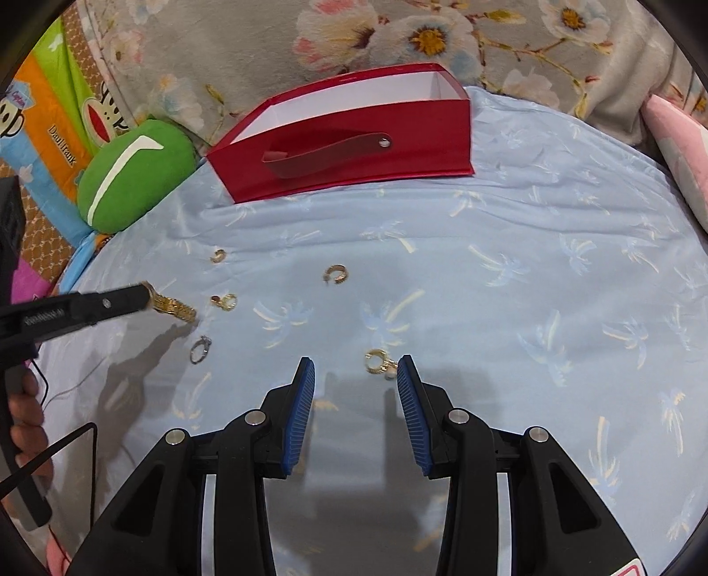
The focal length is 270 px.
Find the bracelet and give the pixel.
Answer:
(173, 307)

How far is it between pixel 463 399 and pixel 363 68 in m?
0.575

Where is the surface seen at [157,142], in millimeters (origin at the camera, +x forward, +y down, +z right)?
(467, -386, -493)

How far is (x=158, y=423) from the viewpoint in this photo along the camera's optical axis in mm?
153

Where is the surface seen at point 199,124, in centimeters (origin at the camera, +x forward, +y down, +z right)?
(50.6, -43.7, -39.4)

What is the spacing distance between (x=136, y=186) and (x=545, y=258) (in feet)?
2.485

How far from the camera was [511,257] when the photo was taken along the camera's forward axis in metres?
0.189

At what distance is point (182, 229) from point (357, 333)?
33.7cm

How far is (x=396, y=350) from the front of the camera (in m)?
0.161

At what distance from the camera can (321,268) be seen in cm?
22.1

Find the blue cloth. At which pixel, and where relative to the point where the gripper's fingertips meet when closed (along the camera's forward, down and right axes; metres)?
[531,288], offset (0.038, -0.043, 0.125)

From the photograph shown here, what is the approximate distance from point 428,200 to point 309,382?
0.213 metres

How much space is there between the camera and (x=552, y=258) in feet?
0.590

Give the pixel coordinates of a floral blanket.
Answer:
[398, 40]

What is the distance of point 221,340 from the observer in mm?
194

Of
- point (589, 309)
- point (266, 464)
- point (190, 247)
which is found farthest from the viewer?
point (190, 247)

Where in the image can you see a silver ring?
(200,349)

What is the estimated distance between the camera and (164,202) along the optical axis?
0.464 meters

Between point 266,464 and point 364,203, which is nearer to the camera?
point 266,464

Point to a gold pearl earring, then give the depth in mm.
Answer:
(379, 360), 160 mm

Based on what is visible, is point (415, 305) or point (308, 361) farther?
point (415, 305)

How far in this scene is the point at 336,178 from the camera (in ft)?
1.008
